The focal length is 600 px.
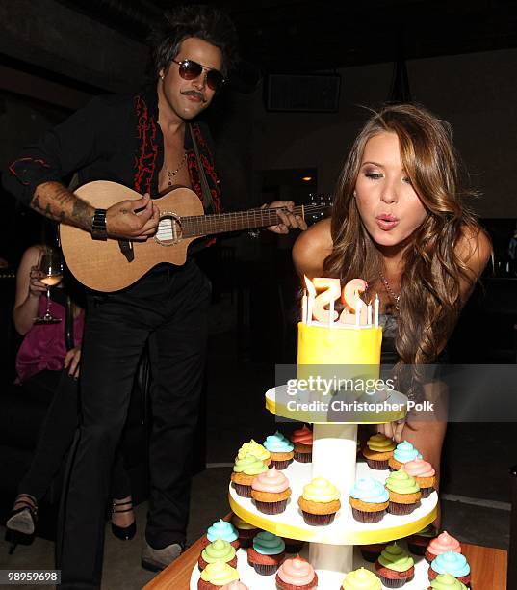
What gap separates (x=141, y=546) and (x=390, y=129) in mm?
2056

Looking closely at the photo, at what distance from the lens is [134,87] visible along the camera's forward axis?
6.95 meters

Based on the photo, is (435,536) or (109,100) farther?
(109,100)

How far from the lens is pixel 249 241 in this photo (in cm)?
1022

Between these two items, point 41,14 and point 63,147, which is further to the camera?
point 41,14

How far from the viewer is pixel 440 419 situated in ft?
6.88

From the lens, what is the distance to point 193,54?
2.36m

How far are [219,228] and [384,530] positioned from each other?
1.63 metres

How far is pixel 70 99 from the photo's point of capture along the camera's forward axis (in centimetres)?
604

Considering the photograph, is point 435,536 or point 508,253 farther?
point 508,253

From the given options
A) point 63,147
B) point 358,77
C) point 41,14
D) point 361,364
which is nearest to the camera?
point 361,364

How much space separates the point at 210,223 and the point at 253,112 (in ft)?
27.0

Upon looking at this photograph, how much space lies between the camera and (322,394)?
1229 mm

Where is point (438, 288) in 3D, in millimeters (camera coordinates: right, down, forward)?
(556, -19, 1845)

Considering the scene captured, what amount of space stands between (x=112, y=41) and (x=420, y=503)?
6.43m

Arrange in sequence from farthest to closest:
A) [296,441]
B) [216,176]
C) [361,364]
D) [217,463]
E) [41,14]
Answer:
1. [41,14]
2. [217,463]
3. [216,176]
4. [296,441]
5. [361,364]

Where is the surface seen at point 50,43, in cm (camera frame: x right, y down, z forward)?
(-198, -238, 568)

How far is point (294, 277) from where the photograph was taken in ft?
20.6

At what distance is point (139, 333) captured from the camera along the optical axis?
2246 mm

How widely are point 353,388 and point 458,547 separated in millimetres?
617

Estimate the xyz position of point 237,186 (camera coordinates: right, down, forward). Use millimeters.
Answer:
(-349, -1785, 9852)

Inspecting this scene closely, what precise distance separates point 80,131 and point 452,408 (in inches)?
165

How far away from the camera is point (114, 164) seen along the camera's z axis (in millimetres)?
2334
